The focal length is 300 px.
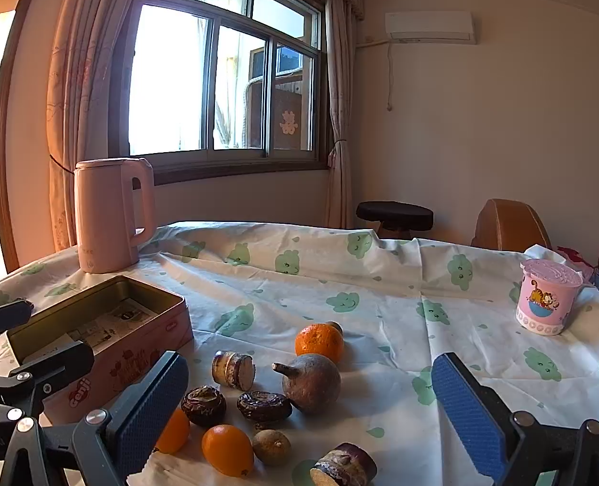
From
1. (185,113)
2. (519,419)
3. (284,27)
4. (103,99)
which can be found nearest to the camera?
(519,419)

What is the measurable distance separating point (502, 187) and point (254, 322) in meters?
2.425

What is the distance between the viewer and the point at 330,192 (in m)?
2.516

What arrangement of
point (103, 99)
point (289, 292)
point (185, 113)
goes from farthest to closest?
point (185, 113)
point (103, 99)
point (289, 292)

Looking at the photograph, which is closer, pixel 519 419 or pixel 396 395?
pixel 519 419

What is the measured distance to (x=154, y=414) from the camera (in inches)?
2.92

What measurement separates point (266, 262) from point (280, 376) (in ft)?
0.873

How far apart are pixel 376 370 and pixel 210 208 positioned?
148.1 cm

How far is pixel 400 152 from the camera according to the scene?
2421 millimetres

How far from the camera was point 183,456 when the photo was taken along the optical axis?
158 millimetres

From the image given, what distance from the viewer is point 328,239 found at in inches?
19.86

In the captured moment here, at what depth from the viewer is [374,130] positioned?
2506 mm

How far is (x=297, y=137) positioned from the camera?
2321 mm

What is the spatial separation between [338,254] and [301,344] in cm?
24.0

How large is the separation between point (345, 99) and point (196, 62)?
132.3 cm

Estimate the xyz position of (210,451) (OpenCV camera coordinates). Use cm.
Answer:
(-5.9, 13.1, 14.7)

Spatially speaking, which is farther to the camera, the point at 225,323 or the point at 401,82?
the point at 401,82

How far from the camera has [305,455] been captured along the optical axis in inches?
6.65

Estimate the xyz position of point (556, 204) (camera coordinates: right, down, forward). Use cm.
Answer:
(206.7, -37.5, 169.5)

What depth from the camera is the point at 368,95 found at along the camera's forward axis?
2440mm

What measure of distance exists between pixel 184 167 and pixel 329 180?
4.552ft

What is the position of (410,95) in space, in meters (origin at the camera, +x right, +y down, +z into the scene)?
(0.953, -1.320, 2.233)

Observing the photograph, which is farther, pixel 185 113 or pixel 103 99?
pixel 185 113
